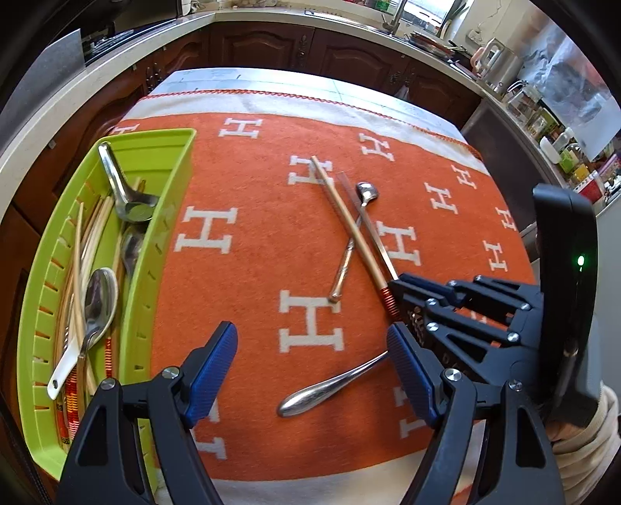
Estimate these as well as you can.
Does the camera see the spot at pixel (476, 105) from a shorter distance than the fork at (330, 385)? no
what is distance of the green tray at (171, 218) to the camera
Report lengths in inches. 6.4
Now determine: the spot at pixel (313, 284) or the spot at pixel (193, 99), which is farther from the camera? spot at pixel (193, 99)
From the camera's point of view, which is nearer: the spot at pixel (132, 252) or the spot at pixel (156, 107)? spot at pixel (132, 252)
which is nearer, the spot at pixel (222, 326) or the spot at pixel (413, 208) spot at pixel (222, 326)
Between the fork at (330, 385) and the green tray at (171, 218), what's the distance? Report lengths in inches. 6.7
